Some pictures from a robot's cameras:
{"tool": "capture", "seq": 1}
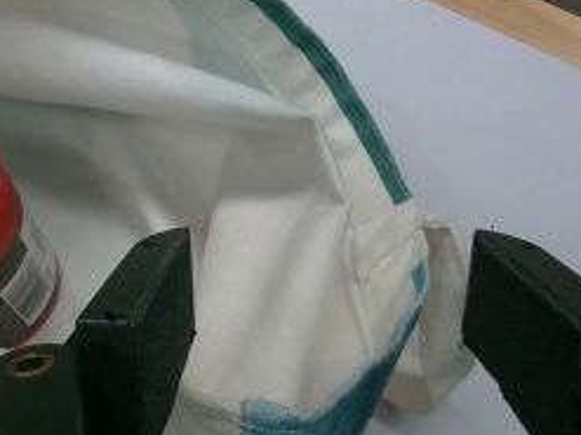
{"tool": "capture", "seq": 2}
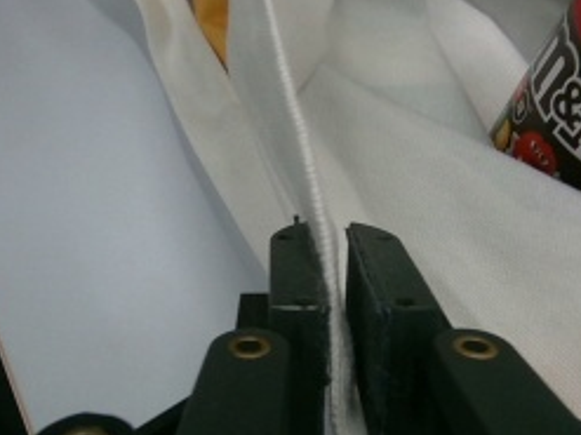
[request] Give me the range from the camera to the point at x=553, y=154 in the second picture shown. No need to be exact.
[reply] 13 centimeters.
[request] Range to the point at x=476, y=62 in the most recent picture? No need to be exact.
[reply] 19 centimeters.
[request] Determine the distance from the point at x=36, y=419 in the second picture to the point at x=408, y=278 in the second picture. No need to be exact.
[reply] 10 centimeters.
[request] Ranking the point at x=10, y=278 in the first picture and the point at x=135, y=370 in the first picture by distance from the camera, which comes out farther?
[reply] The point at x=10, y=278 in the first picture.
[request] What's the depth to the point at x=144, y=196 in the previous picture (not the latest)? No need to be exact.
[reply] 24 centimeters.
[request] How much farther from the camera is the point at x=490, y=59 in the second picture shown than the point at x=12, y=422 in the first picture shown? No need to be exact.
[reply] 14 centimeters.
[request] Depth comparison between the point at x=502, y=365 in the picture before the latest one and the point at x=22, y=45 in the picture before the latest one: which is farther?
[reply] The point at x=22, y=45 in the picture before the latest one.
